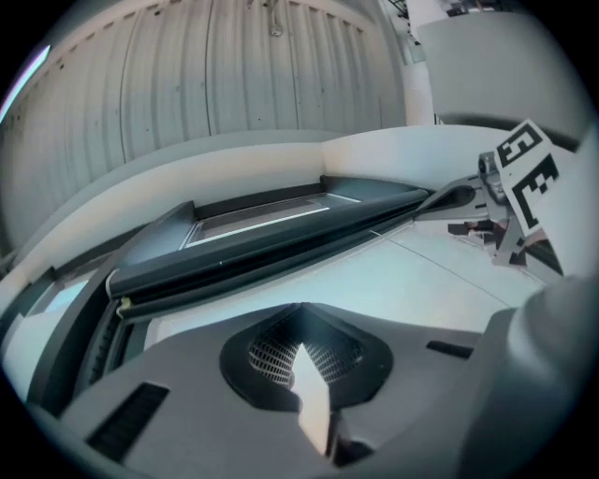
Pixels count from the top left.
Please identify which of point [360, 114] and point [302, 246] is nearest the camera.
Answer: Point [302, 246]
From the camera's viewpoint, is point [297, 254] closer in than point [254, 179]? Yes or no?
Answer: Yes
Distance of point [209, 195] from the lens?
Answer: 73.0 cm
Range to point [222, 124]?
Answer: 80.8 cm
